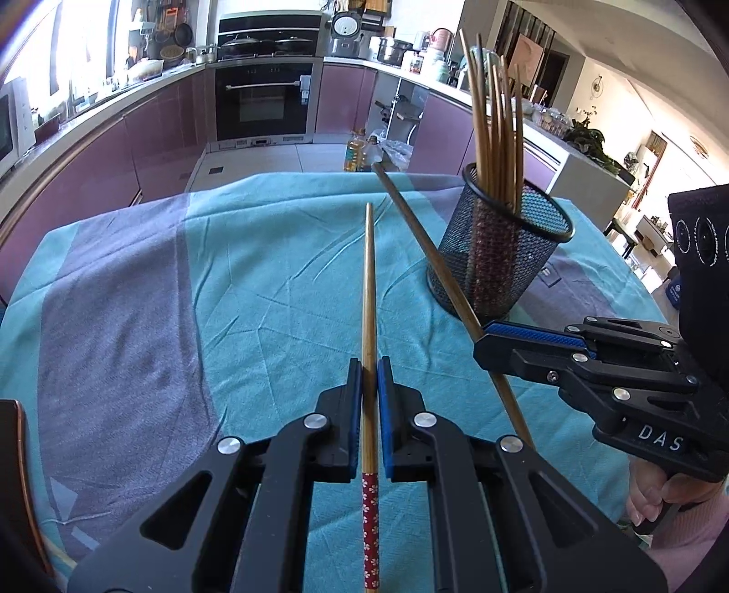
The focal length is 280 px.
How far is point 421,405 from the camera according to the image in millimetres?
85

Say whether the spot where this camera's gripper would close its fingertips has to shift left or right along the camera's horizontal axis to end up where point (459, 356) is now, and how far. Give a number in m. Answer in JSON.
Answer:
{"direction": "right", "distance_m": 0.061}

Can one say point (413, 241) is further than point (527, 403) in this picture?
Yes

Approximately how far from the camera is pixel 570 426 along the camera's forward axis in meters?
0.144

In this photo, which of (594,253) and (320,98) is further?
(320,98)

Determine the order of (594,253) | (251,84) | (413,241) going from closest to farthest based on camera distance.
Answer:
(413,241)
(594,253)
(251,84)

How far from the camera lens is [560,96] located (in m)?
2.501

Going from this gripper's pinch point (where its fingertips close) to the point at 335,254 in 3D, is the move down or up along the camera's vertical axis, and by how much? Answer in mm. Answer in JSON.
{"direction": "up", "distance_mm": 64}

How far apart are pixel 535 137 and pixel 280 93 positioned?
189.1 cm

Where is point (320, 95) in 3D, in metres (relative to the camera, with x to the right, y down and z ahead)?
(-0.346, -1.546, 1.774)

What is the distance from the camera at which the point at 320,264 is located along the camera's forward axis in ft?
0.665

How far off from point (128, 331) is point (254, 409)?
105 mm

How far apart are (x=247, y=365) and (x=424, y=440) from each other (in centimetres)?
11.1

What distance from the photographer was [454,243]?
17.8 cm

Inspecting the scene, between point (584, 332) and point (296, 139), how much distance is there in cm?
241.4

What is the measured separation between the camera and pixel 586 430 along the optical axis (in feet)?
0.464

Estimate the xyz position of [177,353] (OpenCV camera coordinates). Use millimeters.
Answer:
(-112, 36, 137)

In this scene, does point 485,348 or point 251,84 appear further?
point 251,84

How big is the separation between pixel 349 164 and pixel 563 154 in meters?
1.467

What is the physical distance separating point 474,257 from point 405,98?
1644mm

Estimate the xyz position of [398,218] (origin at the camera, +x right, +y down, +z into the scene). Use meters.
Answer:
(0.031, -0.070, 0.255)

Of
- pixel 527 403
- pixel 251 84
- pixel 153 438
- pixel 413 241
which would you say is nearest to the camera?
pixel 153 438

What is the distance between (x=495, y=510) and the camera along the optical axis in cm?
4.9

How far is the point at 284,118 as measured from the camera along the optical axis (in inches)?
73.02

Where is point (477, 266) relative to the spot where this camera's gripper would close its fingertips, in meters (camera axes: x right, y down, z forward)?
(0.070, -0.052, 0.035)

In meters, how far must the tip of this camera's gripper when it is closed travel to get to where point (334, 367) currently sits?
0.029

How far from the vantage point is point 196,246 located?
18.5cm
